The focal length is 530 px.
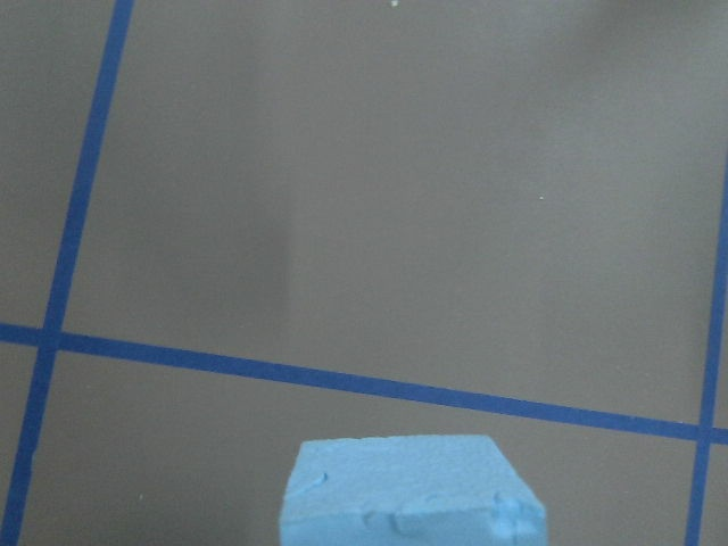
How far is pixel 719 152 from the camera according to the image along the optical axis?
1.170 ft

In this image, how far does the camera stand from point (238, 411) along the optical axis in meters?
0.306

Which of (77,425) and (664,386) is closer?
(77,425)

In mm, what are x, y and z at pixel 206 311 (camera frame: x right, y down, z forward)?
(-92, 21, 307)

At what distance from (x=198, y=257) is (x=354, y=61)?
6.03 inches

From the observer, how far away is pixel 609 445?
334 mm

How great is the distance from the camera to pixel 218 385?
30.5 cm

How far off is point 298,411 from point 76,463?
125mm

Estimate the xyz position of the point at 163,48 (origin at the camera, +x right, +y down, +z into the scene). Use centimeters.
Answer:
(-11.9, -13.5, 31.3)

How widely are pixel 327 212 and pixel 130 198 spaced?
0.374 feet

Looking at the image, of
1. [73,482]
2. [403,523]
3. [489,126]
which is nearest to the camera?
[403,523]

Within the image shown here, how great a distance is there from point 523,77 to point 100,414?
32.8 cm

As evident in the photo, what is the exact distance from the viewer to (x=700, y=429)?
342mm

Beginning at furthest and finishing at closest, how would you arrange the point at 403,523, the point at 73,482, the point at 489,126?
the point at 489,126
the point at 73,482
the point at 403,523

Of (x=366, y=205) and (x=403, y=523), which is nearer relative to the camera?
(x=403, y=523)

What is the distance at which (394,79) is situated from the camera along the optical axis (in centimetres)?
33.0

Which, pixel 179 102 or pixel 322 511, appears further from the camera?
pixel 179 102

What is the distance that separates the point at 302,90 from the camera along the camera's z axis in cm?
32.2

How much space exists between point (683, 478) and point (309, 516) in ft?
1.090

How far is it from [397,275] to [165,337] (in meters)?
0.140

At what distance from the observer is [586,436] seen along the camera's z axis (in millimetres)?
332

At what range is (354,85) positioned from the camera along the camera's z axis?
32.7 cm

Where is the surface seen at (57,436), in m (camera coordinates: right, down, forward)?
(-0.170, 0.089, 0.292)
